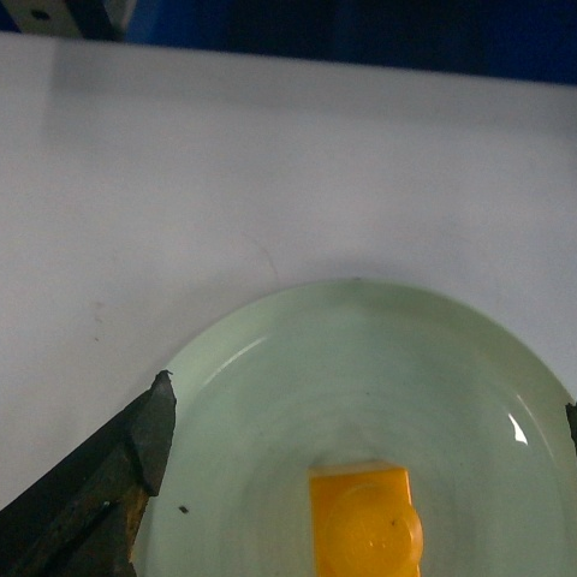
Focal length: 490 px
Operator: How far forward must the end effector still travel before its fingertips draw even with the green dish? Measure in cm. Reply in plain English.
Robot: In the gripper's forward direction, the gap from the tips to the green dish measures 7.2 centimeters.
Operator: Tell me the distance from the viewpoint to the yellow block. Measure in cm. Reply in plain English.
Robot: The z-distance from the camera to the yellow block is 12.7 centimeters.
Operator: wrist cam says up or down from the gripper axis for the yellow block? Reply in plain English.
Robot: For the jaws to point directly at the yellow block, the camera frame direction is down.
